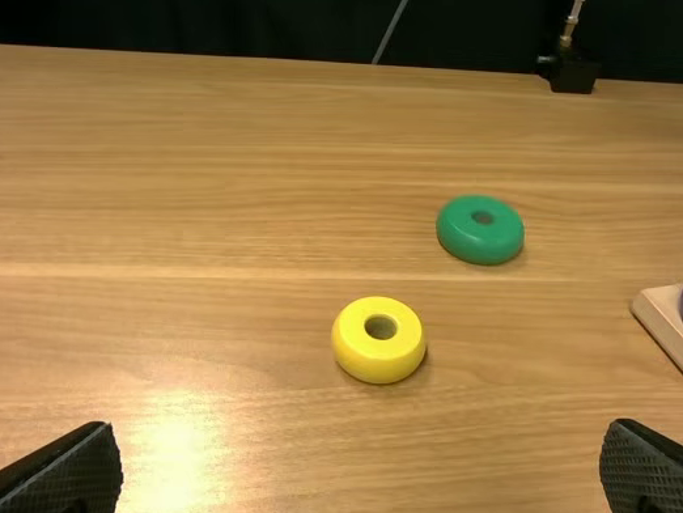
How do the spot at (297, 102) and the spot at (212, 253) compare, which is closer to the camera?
spot at (212, 253)
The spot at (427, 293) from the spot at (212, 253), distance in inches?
5.3
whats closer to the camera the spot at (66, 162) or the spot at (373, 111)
spot at (66, 162)
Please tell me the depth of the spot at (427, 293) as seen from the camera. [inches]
12.0
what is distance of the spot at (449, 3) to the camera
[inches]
23.0
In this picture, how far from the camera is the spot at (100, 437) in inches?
3.0
